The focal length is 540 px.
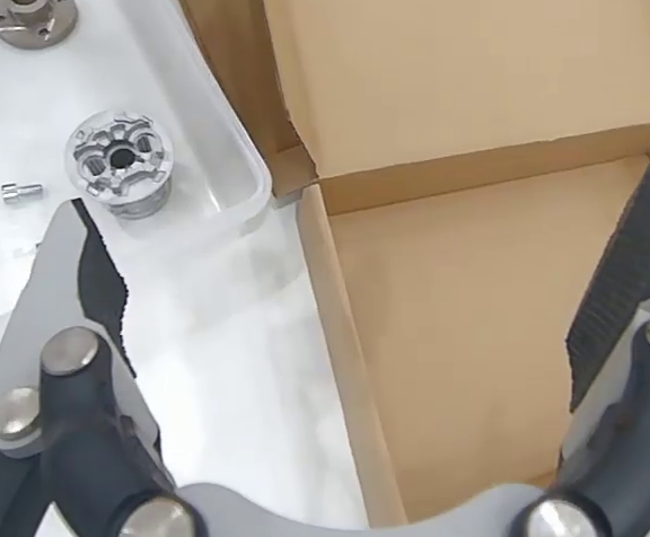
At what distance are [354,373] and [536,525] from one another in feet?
0.80

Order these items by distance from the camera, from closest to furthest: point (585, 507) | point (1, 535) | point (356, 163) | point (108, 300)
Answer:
point (585, 507), point (1, 535), point (108, 300), point (356, 163)

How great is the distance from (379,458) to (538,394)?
138 millimetres

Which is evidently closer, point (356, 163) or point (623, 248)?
point (623, 248)

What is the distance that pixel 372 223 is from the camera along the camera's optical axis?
0.37 meters

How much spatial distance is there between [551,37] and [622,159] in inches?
5.26

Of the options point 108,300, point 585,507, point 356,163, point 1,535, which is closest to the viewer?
point 585,507

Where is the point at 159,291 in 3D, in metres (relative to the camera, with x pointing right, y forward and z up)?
(-0.099, 0.347, -0.014)

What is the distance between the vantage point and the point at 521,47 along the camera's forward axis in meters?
0.33

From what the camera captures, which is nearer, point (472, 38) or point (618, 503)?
point (618, 503)

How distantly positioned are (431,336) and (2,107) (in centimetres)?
31.3

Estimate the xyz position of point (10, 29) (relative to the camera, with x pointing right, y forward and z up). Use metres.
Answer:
(-0.213, 0.352, 0.155)

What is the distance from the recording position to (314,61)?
0.31 meters

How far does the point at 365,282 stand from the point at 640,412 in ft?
0.96

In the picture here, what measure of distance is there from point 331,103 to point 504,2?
146 millimetres

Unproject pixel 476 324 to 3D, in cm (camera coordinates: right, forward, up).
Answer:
(9.9, 37.1, -3.9)

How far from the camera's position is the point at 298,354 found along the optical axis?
0.35 meters

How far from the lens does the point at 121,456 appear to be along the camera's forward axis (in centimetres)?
7.8

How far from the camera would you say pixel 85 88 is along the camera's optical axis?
0.36m

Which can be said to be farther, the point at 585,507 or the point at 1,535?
the point at 1,535

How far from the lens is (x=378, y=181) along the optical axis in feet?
1.08

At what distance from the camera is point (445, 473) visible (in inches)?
13.98

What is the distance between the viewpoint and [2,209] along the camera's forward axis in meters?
0.34
